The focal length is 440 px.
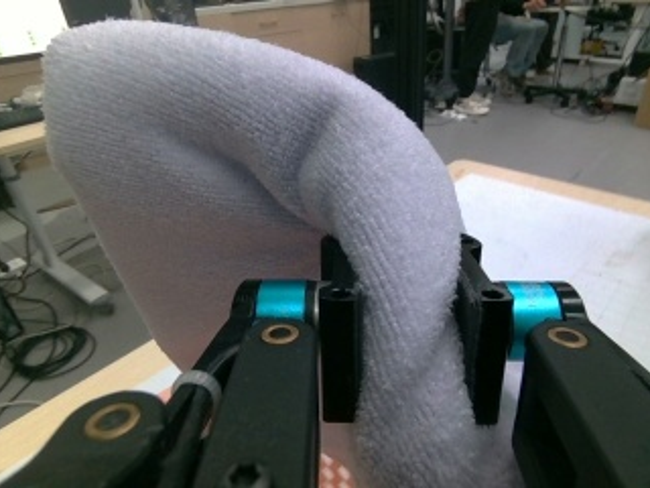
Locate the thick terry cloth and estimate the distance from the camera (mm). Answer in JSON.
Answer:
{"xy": [258, 184], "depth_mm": 96}

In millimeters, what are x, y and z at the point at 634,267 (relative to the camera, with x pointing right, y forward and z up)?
(393, 531, -30)

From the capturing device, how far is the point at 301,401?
0.057 metres

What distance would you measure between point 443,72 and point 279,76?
12.300ft

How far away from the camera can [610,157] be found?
2.428 meters

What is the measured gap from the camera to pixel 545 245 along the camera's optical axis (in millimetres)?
592

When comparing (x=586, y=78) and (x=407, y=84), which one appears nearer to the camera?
(x=407, y=84)

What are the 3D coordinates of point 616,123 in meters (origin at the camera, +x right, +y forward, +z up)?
(2.022, 2.911, 0.838)

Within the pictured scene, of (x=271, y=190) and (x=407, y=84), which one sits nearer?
(x=271, y=190)

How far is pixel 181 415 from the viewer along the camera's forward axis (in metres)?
0.062

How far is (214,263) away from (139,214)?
2.1 centimetres

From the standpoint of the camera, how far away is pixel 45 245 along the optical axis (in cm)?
170.0

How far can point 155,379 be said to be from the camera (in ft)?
1.514

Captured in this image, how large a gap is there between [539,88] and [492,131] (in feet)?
2.885

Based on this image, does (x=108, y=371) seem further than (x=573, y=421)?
Yes

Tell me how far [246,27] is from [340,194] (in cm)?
301.2

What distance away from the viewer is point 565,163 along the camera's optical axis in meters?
2.403

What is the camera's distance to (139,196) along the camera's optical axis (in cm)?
10.0
